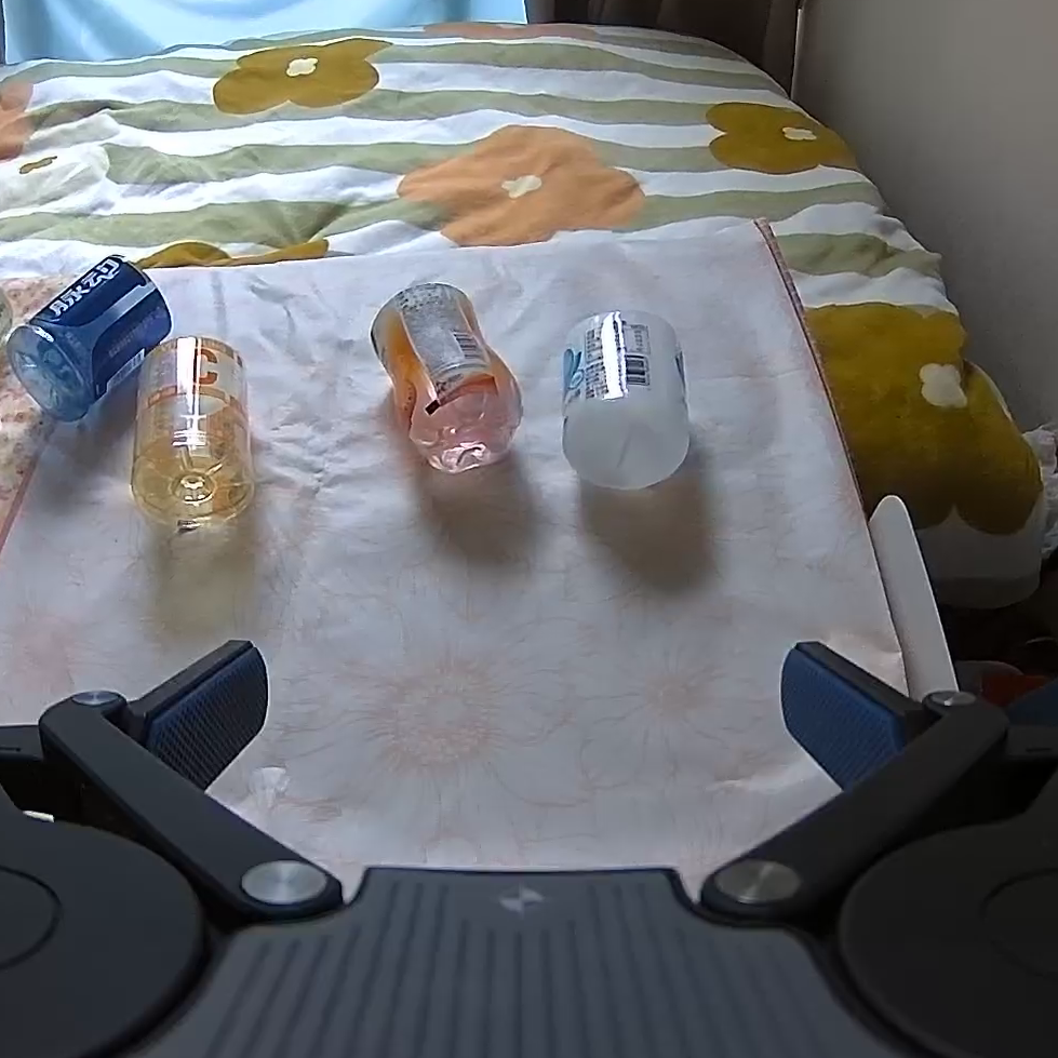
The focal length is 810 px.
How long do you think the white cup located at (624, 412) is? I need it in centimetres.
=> around 8.8 centimetres
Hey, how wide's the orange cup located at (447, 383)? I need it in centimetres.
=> About 5.3 centimetres.
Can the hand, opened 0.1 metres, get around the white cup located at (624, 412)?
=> Yes
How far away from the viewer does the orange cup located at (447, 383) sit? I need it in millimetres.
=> Looks like 363 millimetres.
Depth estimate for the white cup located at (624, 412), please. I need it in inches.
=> It's about 14.2 inches away.
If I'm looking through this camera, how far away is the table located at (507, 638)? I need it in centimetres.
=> Depth: 34.1 centimetres.
